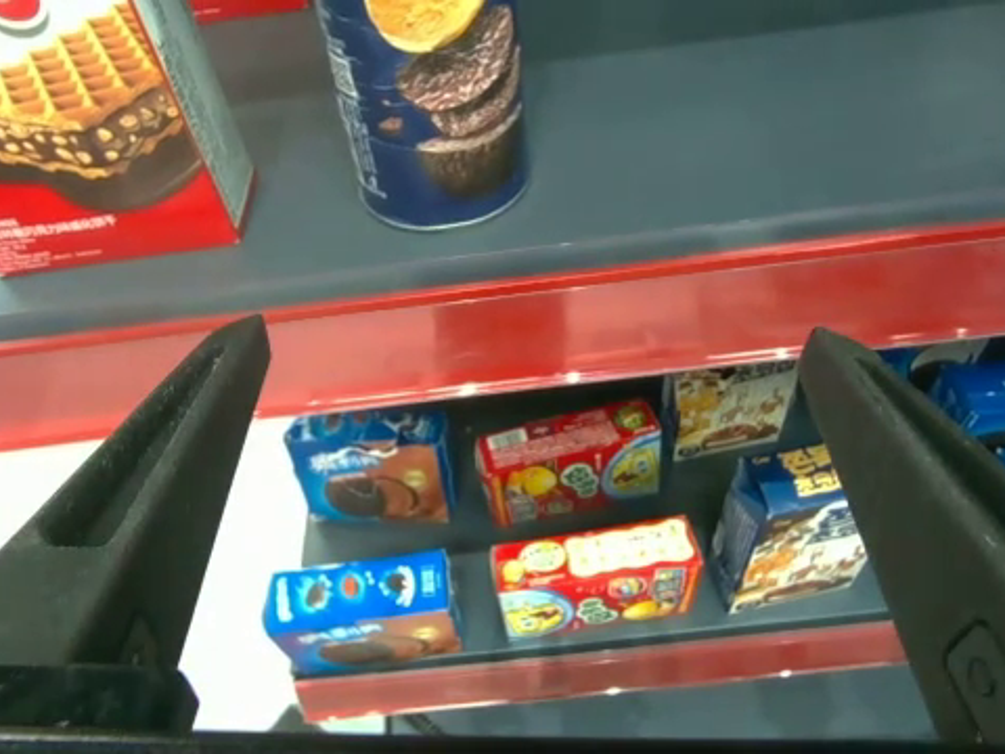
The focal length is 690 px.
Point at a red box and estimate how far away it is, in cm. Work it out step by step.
Location: (601, 577)
Edge pixels: (499, 594), (701, 561)
Size in the image = sqrt((701 - 499)**2 + (594 - 561)**2) = 205 px
Actual size ~ 13.0 cm
Distance = focal length * actual size / size in the image = 690 * 13.0 / 205 = 43.8 cm
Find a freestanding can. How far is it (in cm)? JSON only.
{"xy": [426, 53], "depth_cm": 17.9}
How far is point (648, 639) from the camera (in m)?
0.465
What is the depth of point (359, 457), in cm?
50.7
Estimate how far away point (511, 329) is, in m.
0.214
